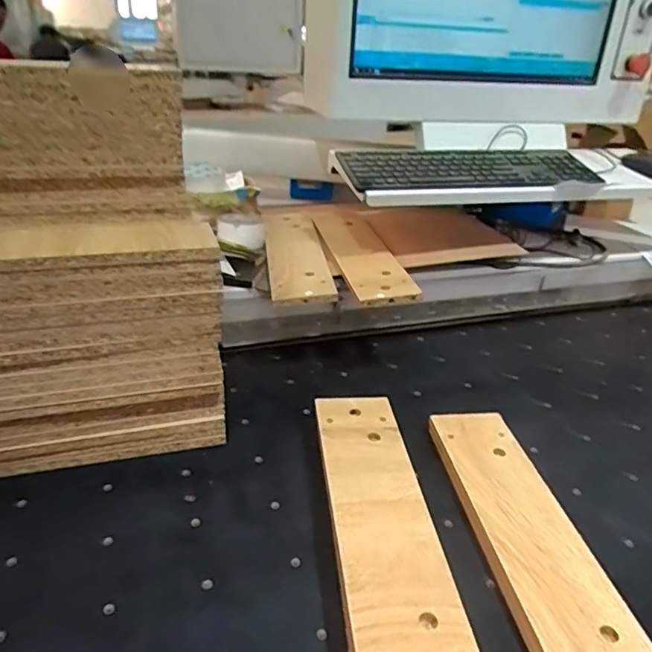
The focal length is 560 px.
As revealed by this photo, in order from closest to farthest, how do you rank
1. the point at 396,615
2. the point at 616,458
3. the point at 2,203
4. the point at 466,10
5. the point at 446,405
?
the point at 396,615 → the point at 2,203 → the point at 616,458 → the point at 446,405 → the point at 466,10

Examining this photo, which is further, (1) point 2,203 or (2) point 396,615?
(1) point 2,203

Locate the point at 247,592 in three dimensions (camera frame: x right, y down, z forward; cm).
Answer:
(-7.0, 23.6, 49.8)

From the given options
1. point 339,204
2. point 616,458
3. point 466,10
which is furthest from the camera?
point 339,204

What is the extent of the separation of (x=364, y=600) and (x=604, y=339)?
2.284 feet

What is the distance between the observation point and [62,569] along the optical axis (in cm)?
50.0

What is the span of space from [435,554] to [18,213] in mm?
514

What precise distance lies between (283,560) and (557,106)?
0.88 metres

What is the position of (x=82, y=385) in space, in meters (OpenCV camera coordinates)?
(-0.250, 0.061, 0.578)

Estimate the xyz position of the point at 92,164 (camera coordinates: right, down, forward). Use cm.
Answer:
(-23.0, -15.9, 55.4)

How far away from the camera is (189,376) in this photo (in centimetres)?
61.3

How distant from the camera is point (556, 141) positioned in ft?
3.20

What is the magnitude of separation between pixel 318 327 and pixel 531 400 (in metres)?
0.33

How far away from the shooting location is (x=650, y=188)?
0.91 meters

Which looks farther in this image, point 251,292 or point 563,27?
point 563,27

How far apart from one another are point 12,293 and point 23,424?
0.471 ft

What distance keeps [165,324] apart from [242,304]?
0.22 metres

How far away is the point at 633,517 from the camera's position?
23.53 inches

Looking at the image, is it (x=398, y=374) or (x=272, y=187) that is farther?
(x=272, y=187)

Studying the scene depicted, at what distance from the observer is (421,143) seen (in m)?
0.93

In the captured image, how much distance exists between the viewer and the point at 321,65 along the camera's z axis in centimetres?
86.2

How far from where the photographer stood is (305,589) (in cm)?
50.2

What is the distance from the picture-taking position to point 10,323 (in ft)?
1.73
